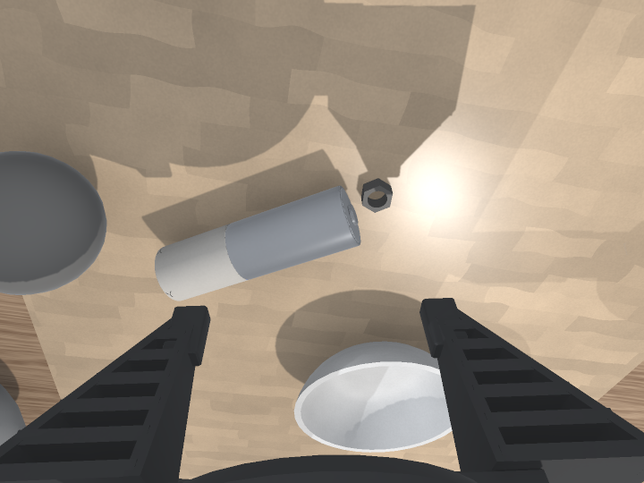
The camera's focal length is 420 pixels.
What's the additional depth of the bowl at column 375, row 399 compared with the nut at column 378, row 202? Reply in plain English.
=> The additional distance from the camera to the bowl at column 375, row 399, beyond the nut at column 378, row 202, is 8 centimetres.
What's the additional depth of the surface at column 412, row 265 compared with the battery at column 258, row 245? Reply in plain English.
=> The additional distance from the camera to the surface at column 412, row 265, beyond the battery at column 258, row 245, is 3 centimetres.
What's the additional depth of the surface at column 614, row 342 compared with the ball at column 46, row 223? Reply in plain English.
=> The additional distance from the camera to the surface at column 614, row 342, beyond the ball at column 46, row 223, is 9 centimetres.
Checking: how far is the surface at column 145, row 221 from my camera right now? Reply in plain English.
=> The camera depth at the surface at column 145, row 221 is 15 centimetres.
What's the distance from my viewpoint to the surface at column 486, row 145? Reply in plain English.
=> The distance between the lens and the surface at column 486, row 145 is 14 centimetres.
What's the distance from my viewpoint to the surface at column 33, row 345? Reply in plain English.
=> The surface at column 33, row 345 sits 20 centimetres from the camera.
